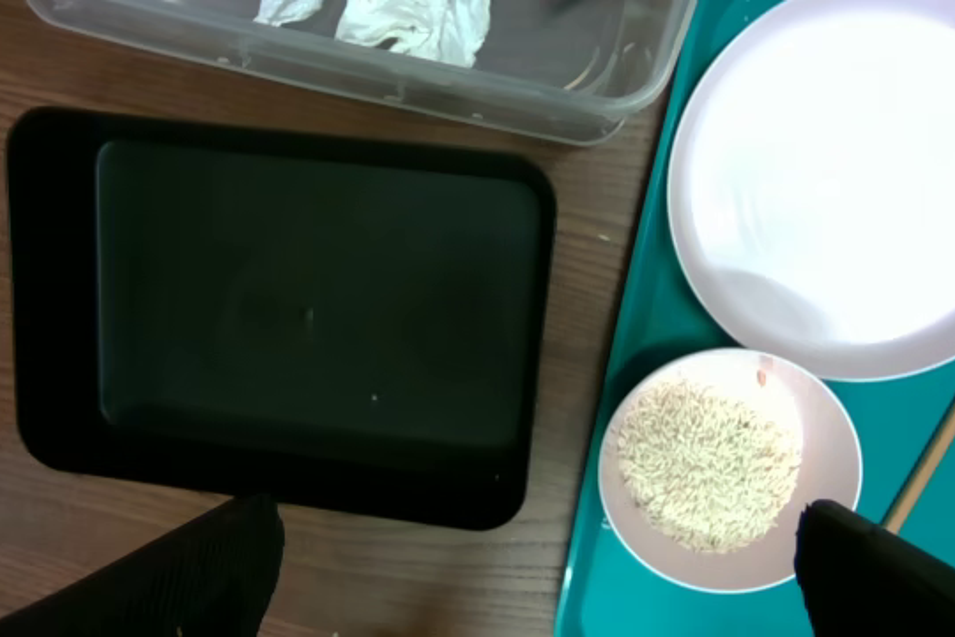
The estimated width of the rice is nine centimetres.
